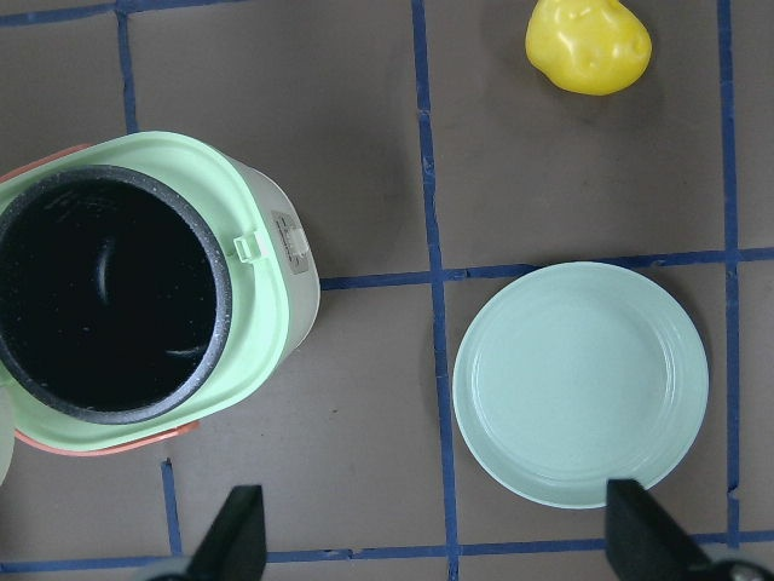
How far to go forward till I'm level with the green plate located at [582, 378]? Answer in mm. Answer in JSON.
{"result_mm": 300}
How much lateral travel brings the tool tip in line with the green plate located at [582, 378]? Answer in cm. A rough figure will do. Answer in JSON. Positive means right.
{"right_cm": 15}
